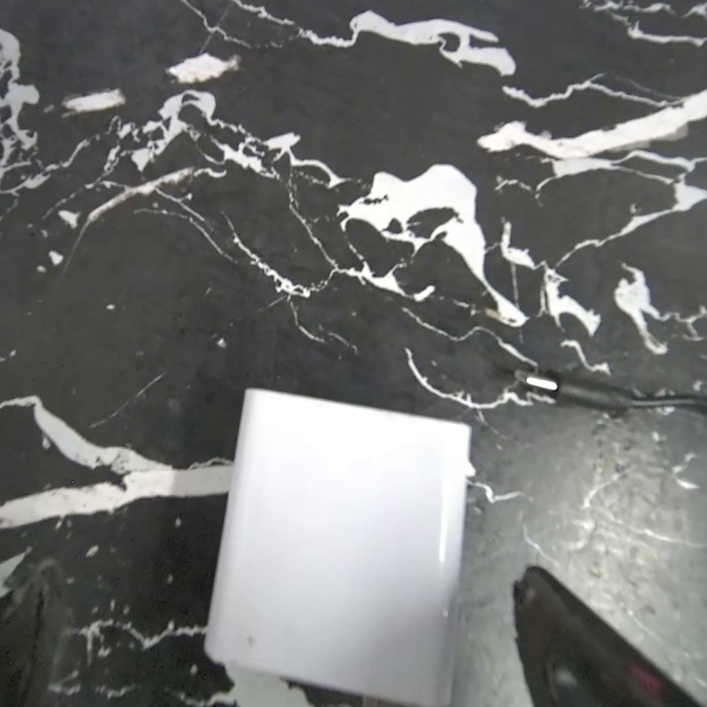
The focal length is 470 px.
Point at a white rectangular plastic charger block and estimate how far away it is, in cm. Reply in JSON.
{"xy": [336, 584], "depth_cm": 9.0}
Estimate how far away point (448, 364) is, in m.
0.12
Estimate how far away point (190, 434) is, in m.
0.12
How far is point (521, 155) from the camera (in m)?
0.14
